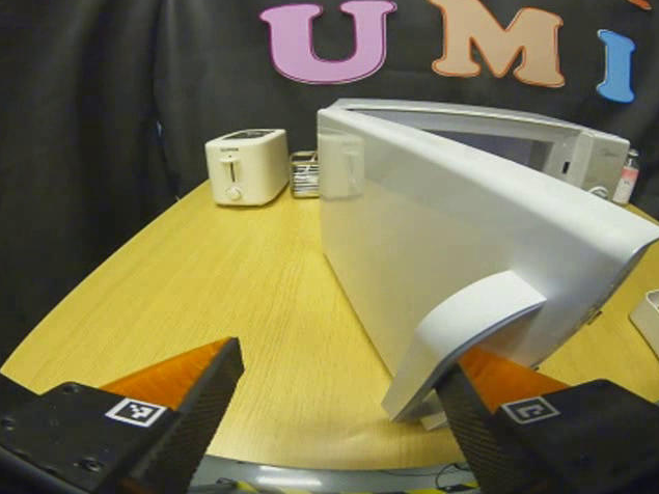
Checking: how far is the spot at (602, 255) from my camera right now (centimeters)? Around 7 cm.
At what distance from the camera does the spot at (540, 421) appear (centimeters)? Its depth is about 6 cm.
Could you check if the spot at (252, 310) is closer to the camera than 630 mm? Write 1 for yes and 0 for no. 1
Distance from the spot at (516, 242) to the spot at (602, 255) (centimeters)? They're about 4 cm apart.
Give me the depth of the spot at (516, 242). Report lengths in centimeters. Around 11 cm.
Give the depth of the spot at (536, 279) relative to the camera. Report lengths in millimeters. It's 103 mm away.
